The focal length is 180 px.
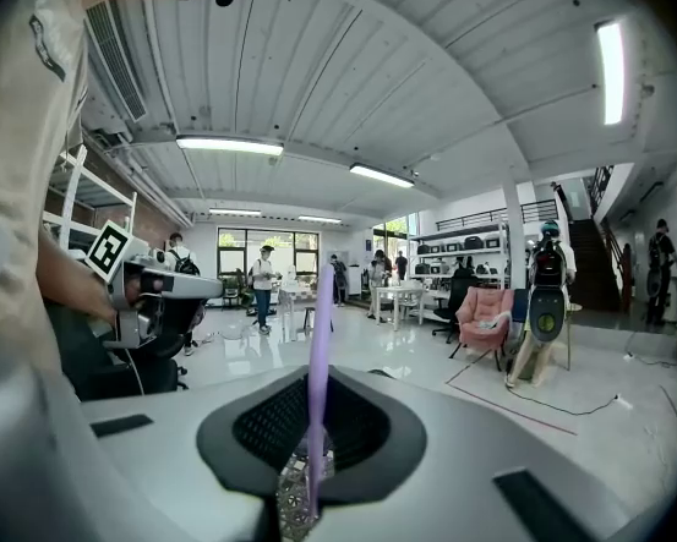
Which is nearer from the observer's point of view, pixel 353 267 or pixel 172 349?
pixel 172 349

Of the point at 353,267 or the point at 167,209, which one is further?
the point at 353,267

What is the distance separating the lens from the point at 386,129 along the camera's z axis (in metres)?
2.010

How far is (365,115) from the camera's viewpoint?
1799 mm

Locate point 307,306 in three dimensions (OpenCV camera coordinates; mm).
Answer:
(-489, 572, 2898)

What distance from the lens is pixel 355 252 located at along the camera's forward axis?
577.3cm

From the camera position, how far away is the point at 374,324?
3686 mm

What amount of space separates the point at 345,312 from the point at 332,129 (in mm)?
4004

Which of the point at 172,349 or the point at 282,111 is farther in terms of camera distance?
the point at 282,111

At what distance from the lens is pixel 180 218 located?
11.850 ft

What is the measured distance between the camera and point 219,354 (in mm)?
2058

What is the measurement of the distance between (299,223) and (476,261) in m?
7.032

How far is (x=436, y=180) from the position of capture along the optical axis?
10.547 feet

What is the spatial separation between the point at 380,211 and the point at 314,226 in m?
2.041

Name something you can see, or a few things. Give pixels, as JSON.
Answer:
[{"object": "thin lilac straw", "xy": [317, 372]}]

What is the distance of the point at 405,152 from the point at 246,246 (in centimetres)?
478.1

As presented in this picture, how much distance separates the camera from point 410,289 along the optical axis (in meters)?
3.410

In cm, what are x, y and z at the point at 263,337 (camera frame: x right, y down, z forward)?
(-124.4, 111.2, 283.1)
